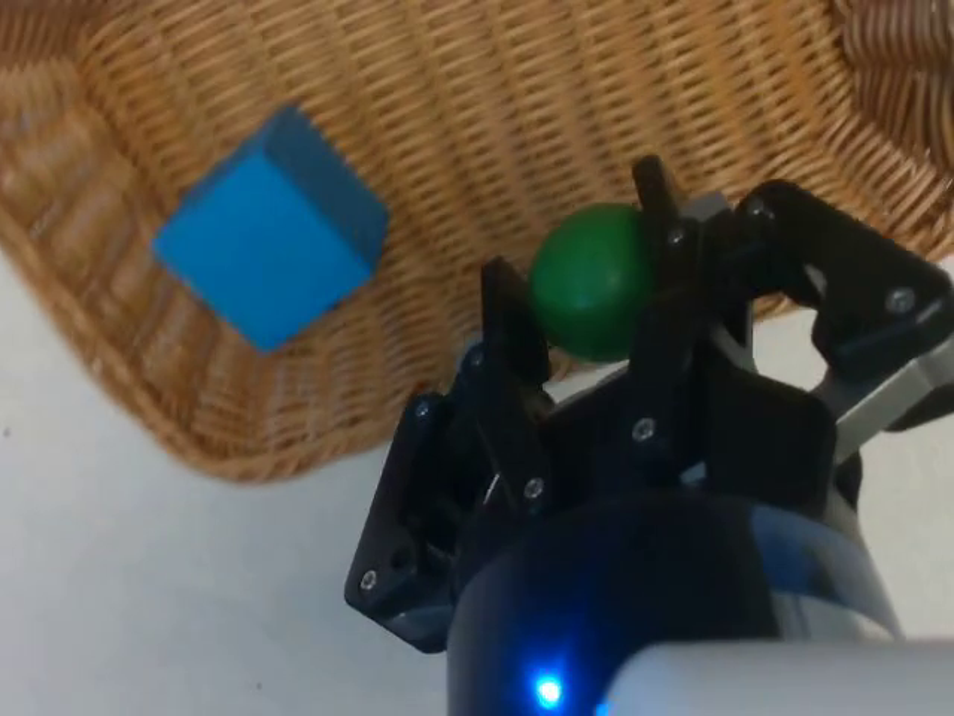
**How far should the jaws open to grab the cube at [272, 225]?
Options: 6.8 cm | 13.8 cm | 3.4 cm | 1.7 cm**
6.8 cm

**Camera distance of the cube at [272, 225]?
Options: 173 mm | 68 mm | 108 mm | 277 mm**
277 mm

